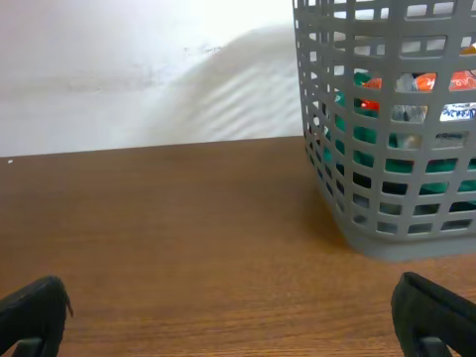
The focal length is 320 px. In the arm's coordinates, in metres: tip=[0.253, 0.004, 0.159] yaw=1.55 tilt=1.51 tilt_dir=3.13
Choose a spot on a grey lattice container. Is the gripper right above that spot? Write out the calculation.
Grey lattice container: pixel (388, 39)
Where the gripper would land: below the picture
Offset right in the picture ≈ 0.099 m
Offset up in the picture ≈ 0.156 m
Picture right, in the arm's axes = (cos(yaw), sin(yaw)) = (cos(1.55), sin(1.55)) = (0.021, 1.000)
Picture up, in the arm's axes = (-sin(yaw), cos(yaw)) = (-1.000, 0.021)
Move = offset right × picture right + offset up × picture up = 0.099 × (0.021, 1.000) + 0.156 × (-1.000, 0.021) = (-0.154, 0.102) m
Goal = tip + move = (0.253, 0.004) + (-0.154, 0.102) = (0.099, 0.106) m
Distance to move = √((-0.154)² + 0.102²) = 0.185 m
Lined up (within 0.02 m)? 0.185 ≥ 0.02, so no
